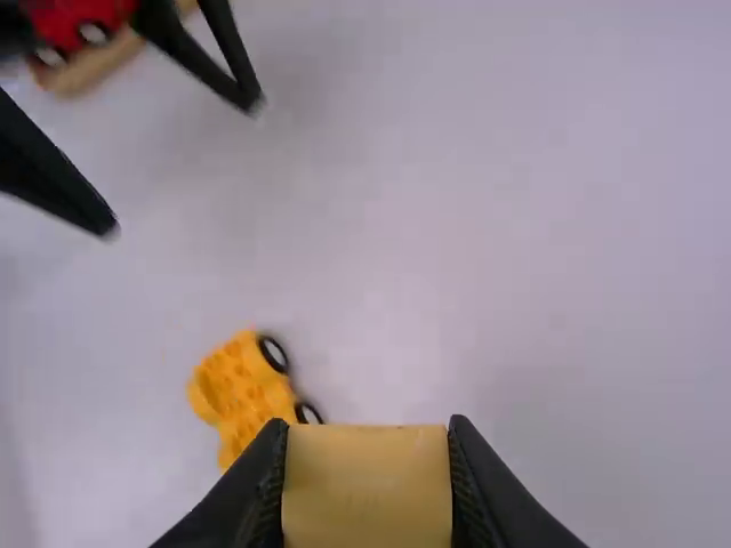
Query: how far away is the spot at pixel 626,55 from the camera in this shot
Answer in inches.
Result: Depth: 11.0 in.
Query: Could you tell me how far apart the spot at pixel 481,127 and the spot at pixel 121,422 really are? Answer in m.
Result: 0.323 m
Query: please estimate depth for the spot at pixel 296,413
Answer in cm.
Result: 26.2 cm from the camera.
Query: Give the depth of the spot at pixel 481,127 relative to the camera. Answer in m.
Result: Around 0.293 m.
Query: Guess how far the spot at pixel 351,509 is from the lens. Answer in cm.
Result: Close to 8.1 cm.
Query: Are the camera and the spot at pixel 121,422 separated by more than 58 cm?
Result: No.
